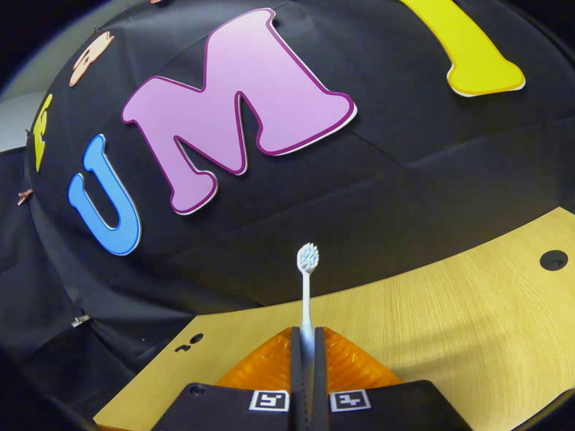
<question>Depth reading at the spot at pixel [320, 151]? Use meters. Round it.</question>
<answer>0.32 meters</answer>
<question>What's the distance from my viewpoint to the spot at pixel [336, 200]? Use meters. Round it.</question>
<answer>0.35 meters</answer>
<question>Along the viewing direction, how far away is the spot at pixel [109, 259]? Use meters. Round it.</question>
<answer>0.59 meters</answer>
<question>What's the depth of the spot at pixel [154, 368] in this frame? Use meters. Round it.</question>
<answer>0.47 meters</answer>
<question>Which is closer: the spot at pixel [486, 230], the spot at pixel [433, 77]?</question>
<answer>The spot at pixel [433, 77]</answer>
<question>In this picture, how far from the camera is the spot at pixel [341, 90]? Use meters. Round it.</question>
<answer>0.27 meters</answer>
